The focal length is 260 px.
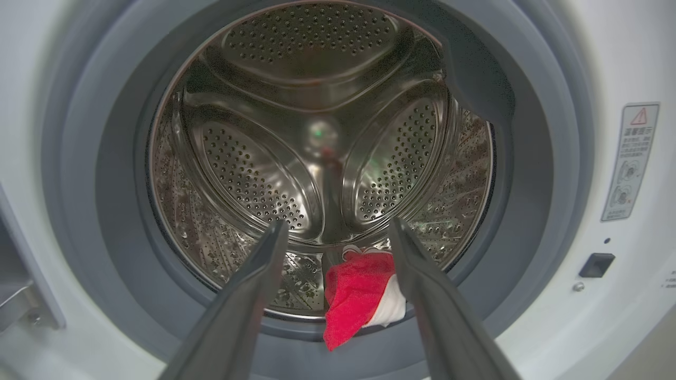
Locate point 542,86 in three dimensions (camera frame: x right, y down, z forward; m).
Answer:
(0.087, -0.042, 0.106)

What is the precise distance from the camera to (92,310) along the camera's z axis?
148 millimetres

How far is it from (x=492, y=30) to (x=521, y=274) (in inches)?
5.97

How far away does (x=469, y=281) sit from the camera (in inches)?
8.49

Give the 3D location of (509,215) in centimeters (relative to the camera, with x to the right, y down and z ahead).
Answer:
(11.9, 2.1, 17.7)

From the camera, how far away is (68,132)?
102 mm

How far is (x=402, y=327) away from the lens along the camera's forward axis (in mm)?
256

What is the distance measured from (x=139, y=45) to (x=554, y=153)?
7.42 inches

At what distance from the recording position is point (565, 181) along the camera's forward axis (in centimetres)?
13.2

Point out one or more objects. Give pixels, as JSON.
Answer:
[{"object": "drum", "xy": [317, 132]}]

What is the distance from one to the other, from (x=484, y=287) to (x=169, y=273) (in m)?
0.264

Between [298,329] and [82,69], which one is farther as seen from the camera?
[298,329]

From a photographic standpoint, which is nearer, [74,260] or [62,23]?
[62,23]

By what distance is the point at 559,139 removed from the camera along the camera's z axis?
0.119m

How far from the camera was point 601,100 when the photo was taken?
4.46 inches

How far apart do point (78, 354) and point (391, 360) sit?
0.780ft

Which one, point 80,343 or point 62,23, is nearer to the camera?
point 62,23

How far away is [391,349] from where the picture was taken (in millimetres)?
243
